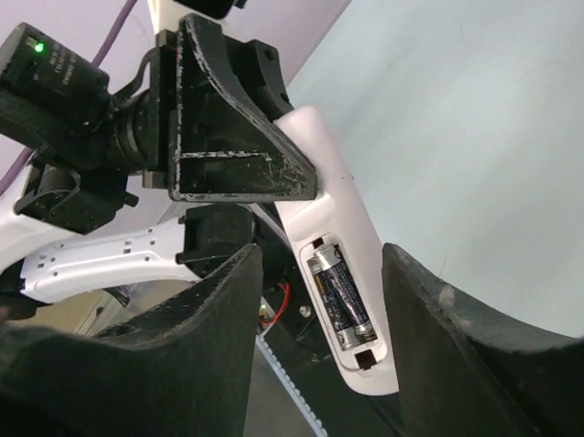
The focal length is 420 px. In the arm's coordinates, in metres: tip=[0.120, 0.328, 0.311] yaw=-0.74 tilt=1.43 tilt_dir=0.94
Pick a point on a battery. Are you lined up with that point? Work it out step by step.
Battery: pixel (335, 273)
Where the gripper would land, going straight down: (528, 360)
Gap right in the image: about -0.021 m
Gap up in the image: about 0.010 m
Image right, in the arm's axes = (cos(yaw), sin(yaw)) = (cos(-0.74), sin(-0.74)) = (0.738, -0.674)
Image up, in the arm's axes = (-sin(yaw), cos(yaw)) = (0.674, 0.738)
Move = gap right * image right + gap up * image up = -0.021 * (0.738, -0.674) + 0.010 * (0.674, 0.738) = (-0.009, 0.022) m
Target = tip + move = (0.120, 0.328) + (-0.009, 0.022) = (0.111, 0.350) m
Length of the move = sqrt((-0.009)^2 + 0.022^2) = 0.024 m
Lined up (within 0.02 m)? 0.024 >= 0.02, so no
